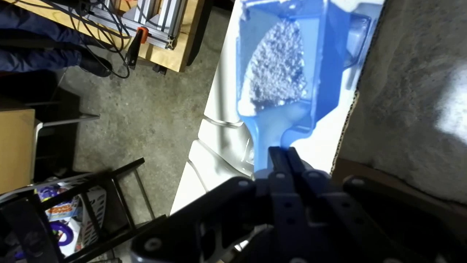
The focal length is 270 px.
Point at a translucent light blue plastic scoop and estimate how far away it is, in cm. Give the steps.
Position in the image: (294, 59)
Endpoints: (237, 85), (340, 85)
Size in pixels = 340 - 237 = 103 px
Physical size: about 6.6 cm
Distance = focal length * physical size / size in pixels = 270 * 6.6 / 103 = 17.3 cm
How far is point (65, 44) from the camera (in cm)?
152.6
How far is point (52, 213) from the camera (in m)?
1.64
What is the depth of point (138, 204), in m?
1.90
